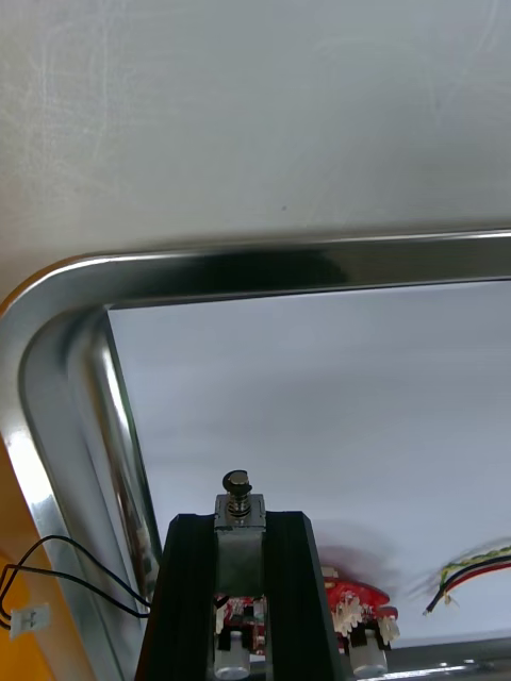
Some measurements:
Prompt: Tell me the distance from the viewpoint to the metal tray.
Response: 129 millimeters

